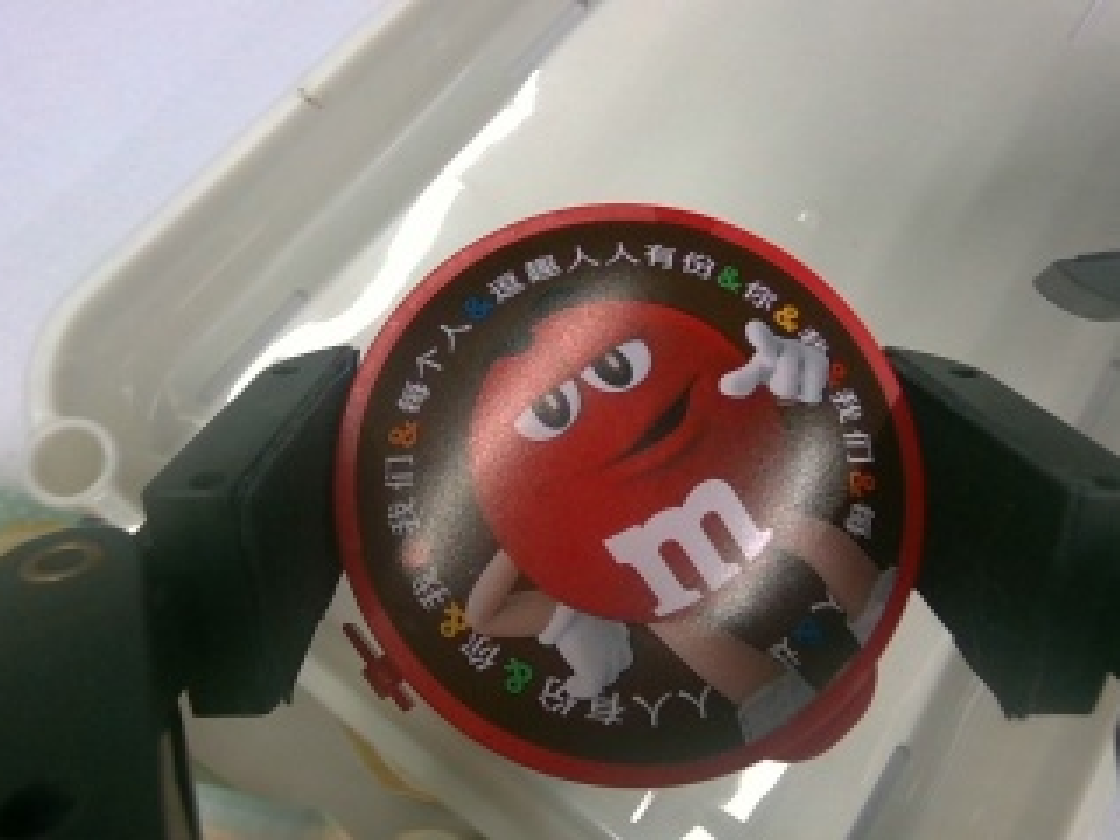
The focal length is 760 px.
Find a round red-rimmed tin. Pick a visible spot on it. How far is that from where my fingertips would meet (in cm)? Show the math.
Where the fingertips would meet: at (631, 433), depth ≈ 11.2 cm
Round red-rimmed tin: at (631, 474), depth ≈ 8.8 cm
Forward = object depth − fingertip depth = 8.8 − 11.2 = -2.4 cm
Right of the fingertips ≈ -0.2 cm
Down from the fingertips ≈ 0.4 cm
Distance = √(forward² + right² + down²) = √((-2.4)² + (-0.2)² + 0.4²) = 2.4 cm
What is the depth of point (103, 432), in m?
0.137
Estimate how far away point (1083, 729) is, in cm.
16.6
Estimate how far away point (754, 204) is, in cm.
20.5
